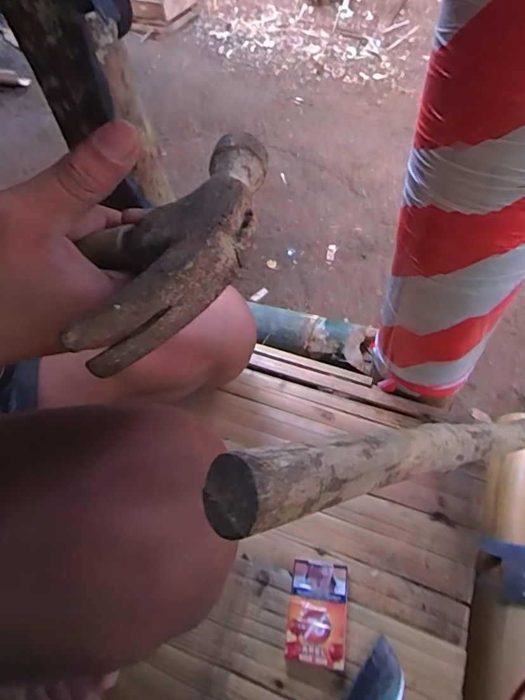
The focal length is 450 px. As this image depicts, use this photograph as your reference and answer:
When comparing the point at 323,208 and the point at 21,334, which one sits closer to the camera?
the point at 21,334

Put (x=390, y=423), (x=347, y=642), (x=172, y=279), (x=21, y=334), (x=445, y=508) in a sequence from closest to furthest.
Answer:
1. (x=172, y=279)
2. (x=21, y=334)
3. (x=347, y=642)
4. (x=445, y=508)
5. (x=390, y=423)

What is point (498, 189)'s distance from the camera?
0.28 metres

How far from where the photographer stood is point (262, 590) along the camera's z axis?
1.484ft

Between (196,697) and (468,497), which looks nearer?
(196,697)

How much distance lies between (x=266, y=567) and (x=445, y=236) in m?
0.36

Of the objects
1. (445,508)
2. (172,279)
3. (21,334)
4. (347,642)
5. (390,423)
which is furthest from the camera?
(390,423)

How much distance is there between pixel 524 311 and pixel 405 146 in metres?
1.05

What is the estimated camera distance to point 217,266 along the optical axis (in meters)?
0.17

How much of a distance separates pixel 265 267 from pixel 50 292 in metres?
1.62

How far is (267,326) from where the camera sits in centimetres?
65.3

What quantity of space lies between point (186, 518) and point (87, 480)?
48mm

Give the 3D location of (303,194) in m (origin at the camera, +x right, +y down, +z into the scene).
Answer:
(0.178, -0.679, 1.956)

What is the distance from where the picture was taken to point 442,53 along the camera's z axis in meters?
0.26

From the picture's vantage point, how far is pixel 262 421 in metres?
0.56

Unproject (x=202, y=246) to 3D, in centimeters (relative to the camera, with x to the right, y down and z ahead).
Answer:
(-2.2, -3.9, 16.8)

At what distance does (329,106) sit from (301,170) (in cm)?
57.0

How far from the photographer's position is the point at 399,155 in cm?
208.2

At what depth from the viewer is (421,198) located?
13.10 inches

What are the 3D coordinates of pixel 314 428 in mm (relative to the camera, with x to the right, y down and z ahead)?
(63, 96, 543)

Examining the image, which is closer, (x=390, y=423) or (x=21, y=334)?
(x=21, y=334)

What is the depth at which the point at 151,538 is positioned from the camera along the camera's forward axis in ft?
0.64

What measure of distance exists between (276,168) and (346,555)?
195.5 centimetres
